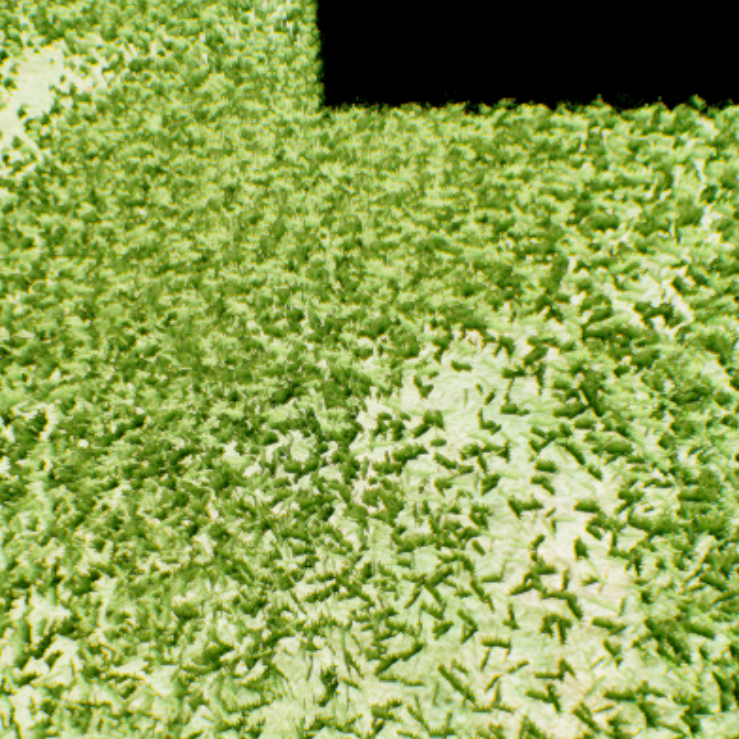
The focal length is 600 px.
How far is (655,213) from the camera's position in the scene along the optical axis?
12.1 feet

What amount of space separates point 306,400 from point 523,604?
1368 mm

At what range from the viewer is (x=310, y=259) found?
12.1ft

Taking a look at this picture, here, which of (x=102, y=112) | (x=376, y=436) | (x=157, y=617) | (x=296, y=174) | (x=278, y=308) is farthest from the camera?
(x=102, y=112)

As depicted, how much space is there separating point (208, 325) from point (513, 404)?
1697 mm

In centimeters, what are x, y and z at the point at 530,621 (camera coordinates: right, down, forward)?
(60, 96, 226)

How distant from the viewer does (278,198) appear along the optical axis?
407 cm

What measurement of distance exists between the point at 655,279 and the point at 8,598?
3.48 m

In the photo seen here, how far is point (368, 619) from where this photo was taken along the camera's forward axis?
226cm

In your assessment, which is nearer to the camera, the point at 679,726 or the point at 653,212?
the point at 679,726

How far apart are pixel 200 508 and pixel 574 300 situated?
86.0 inches

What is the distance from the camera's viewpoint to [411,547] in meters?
2.46

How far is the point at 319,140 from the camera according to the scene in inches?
177

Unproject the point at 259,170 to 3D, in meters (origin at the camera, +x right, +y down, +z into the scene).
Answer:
(-0.78, -1.35, 4.30)

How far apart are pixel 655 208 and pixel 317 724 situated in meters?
3.20

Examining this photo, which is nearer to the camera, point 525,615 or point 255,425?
point 525,615

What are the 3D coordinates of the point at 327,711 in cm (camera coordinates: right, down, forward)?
(-16, 125, 207)

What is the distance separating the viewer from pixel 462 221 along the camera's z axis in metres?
3.75

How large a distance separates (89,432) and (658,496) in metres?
2.64

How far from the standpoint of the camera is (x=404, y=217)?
3887 millimetres

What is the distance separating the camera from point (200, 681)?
7.03 feet

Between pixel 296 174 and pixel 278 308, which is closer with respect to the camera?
pixel 278 308

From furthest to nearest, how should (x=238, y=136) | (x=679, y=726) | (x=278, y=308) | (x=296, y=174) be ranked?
1. (x=238, y=136)
2. (x=296, y=174)
3. (x=278, y=308)
4. (x=679, y=726)
